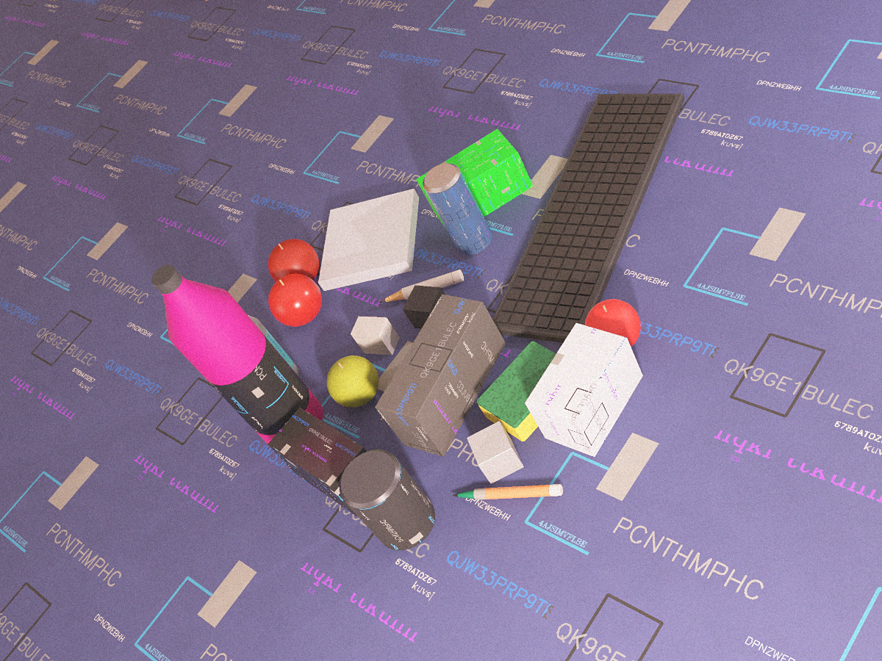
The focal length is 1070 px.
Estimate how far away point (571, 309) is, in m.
1.331
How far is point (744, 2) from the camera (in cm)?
158.8
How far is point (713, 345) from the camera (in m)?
1.239
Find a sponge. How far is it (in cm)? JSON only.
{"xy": [516, 391], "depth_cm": 126.0}
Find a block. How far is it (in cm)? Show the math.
Position in the image: (375, 335)
Edges: (350, 334), (398, 336)
Size in pixels = sqrt((398 - 350)^2 + (336 - 334)^2) = 48 px
Physical size: about 6.4 cm
Distance = focal length * physical size / size in pixels = 1070 * 6.4 / 48 = 142.7 cm
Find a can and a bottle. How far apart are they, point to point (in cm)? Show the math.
Can: pixel (387, 499), depth: about 115.2 cm
Bottle: pixel (232, 353), depth: about 124.9 cm
Gap across the image: about 24.3 cm
Depth gap = 124.9 - 115.2 = 9.7 cm
Total distance = sqrt(gap across the image^2 + depth gap^2) = sqrt(24.3^2 + 9.7^2) = 26.2 cm
